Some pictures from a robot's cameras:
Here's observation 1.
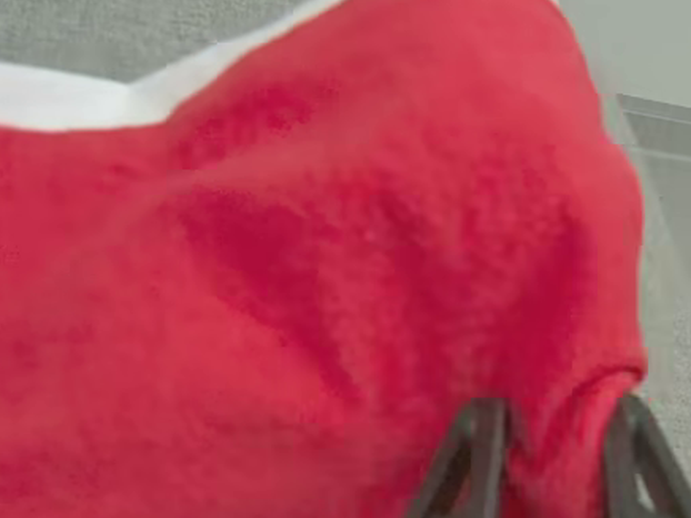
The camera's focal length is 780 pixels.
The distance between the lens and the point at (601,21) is 67.8 cm.
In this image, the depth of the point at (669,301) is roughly 22.2 cm.
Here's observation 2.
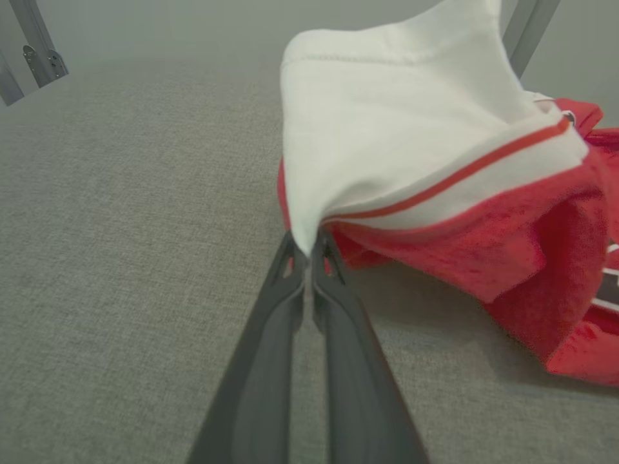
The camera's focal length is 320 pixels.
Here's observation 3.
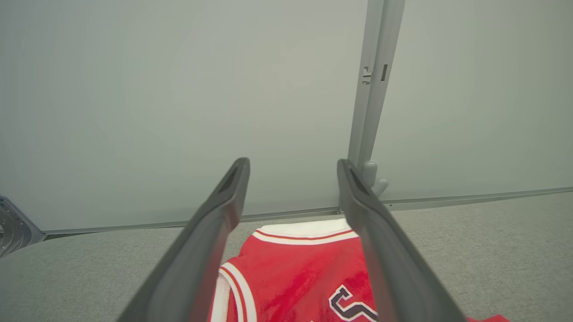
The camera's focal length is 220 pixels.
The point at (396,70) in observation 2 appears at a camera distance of 11.4 cm.
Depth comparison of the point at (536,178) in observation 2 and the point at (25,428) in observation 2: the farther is the point at (25,428) in observation 2.
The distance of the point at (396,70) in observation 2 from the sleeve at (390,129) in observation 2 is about 2.9 cm.
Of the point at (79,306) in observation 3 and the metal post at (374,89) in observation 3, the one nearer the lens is the point at (79,306) in observation 3.
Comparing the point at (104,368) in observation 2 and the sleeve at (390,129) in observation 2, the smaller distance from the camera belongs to the sleeve at (390,129) in observation 2.
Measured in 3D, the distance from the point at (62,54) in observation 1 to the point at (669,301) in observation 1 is 17.7 cm.
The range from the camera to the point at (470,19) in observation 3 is 41.5 cm.
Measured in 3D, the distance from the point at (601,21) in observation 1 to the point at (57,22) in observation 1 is 55.8 cm.
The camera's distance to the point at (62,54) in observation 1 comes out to 22.1 cm.
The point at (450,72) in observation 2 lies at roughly 10.8 cm from the camera.
